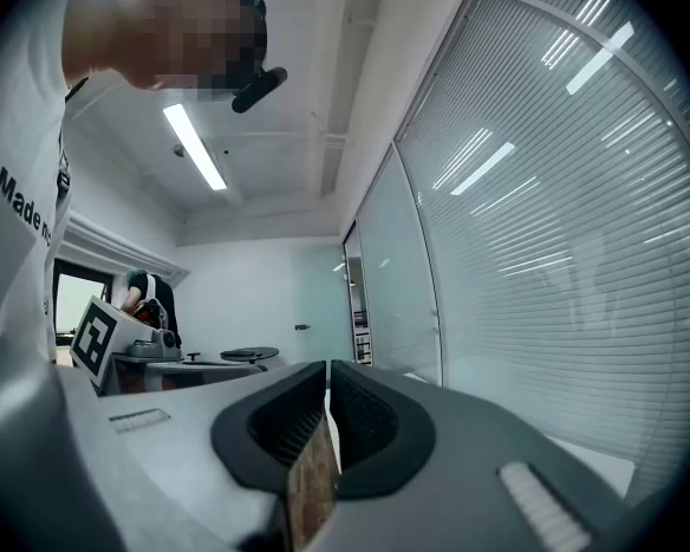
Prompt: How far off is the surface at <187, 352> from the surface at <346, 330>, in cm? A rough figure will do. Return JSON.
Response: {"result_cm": 278}

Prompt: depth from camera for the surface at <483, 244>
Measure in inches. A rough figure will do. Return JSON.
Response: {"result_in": 24}

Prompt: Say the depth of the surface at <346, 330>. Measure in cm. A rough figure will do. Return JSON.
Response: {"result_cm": 276}

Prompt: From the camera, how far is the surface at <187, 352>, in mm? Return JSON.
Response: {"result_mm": 2250}

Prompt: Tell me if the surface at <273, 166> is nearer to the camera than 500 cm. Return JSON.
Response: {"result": true}

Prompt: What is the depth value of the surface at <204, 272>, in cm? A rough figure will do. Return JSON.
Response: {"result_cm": 258}

